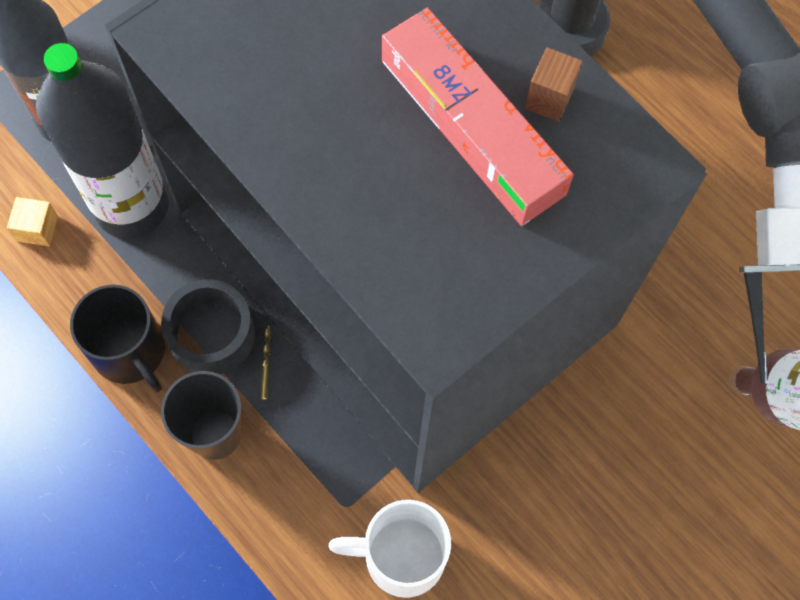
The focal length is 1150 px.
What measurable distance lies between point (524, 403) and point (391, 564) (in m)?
0.23

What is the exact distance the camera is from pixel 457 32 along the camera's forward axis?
0.98 metres

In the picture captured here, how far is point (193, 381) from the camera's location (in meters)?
1.16

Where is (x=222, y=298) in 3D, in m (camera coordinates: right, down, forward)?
(-0.197, -0.002, 1.269)

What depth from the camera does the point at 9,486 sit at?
6.998ft

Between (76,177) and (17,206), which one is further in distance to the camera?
(17,206)

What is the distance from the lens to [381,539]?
47.10 inches

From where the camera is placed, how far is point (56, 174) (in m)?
1.34

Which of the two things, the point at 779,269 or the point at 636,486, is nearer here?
the point at 779,269

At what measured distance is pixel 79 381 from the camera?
2.21 m

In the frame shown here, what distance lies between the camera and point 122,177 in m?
1.18

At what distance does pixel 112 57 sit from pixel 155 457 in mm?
969

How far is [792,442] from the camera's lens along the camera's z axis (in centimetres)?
124.4

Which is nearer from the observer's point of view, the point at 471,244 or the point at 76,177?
the point at 471,244

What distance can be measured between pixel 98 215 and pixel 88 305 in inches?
4.51

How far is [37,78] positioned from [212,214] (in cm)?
24.0

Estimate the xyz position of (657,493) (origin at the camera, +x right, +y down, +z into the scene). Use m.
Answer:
(0.275, 0.206, 1.222)
